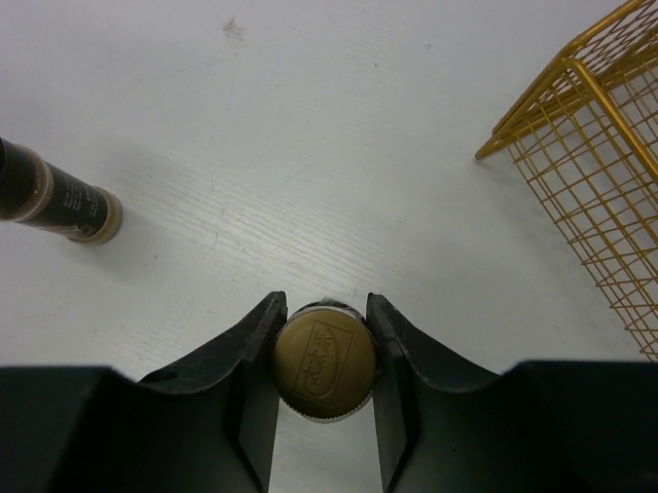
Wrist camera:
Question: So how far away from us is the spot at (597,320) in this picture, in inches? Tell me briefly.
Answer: Estimated at 9.8 inches.

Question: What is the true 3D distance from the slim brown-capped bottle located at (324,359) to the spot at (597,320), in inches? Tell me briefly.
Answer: Around 8.8 inches.

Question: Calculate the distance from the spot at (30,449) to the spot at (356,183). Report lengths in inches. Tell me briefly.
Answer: That's roughly 9.8 inches.

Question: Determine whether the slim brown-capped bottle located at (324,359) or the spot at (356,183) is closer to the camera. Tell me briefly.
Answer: Closer: the slim brown-capped bottle located at (324,359)

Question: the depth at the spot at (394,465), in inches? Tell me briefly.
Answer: 3.4 inches.

